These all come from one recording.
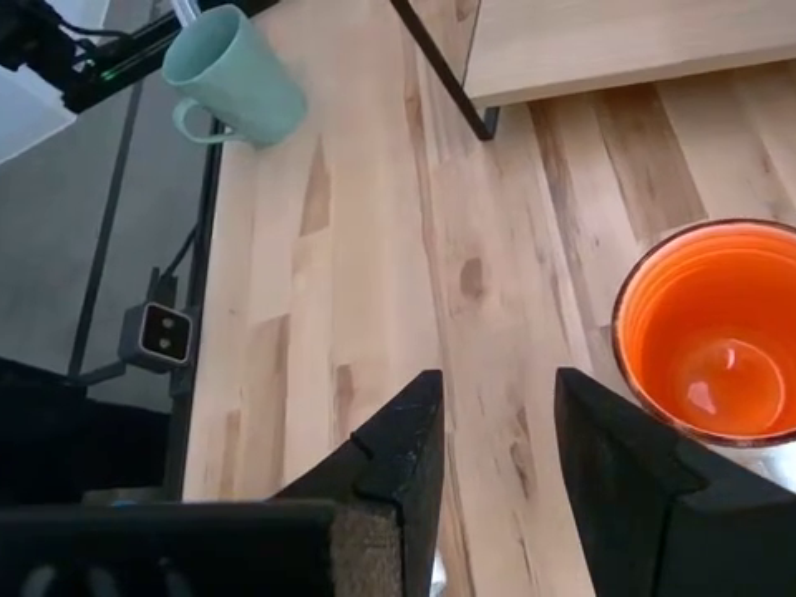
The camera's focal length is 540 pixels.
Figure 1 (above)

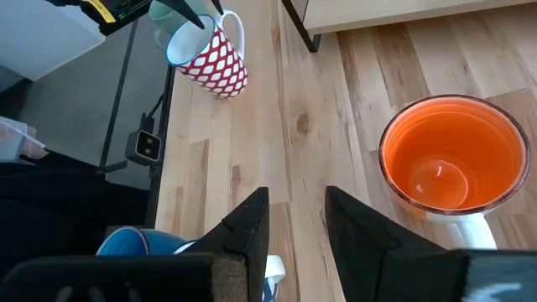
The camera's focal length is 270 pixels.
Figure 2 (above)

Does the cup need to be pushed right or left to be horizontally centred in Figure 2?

Left

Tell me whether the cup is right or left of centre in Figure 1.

Left

